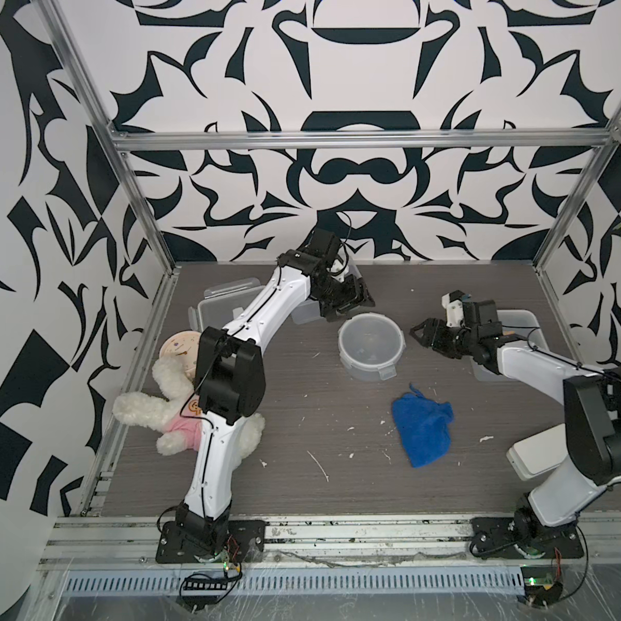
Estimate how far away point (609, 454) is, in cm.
47.1
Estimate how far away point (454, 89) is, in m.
0.876
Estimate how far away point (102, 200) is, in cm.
96.5
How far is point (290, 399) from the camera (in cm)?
94.3
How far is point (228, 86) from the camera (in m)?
0.861
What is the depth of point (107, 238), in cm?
95.7
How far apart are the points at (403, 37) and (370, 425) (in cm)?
83.3
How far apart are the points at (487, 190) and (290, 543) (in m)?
0.979
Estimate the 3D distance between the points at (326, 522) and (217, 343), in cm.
46.4
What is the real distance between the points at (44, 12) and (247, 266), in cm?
71.2
